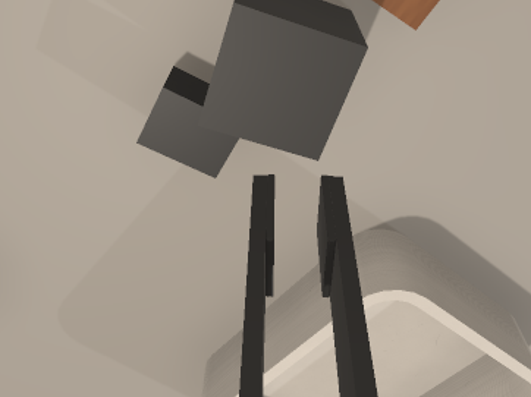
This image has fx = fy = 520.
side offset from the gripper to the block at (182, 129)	Left 4.9 cm
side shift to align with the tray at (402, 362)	Right 8.3 cm
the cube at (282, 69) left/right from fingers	Left 0.3 cm
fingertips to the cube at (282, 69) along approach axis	9.1 cm
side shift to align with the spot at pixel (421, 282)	Right 7.3 cm
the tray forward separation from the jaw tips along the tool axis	11.6 cm
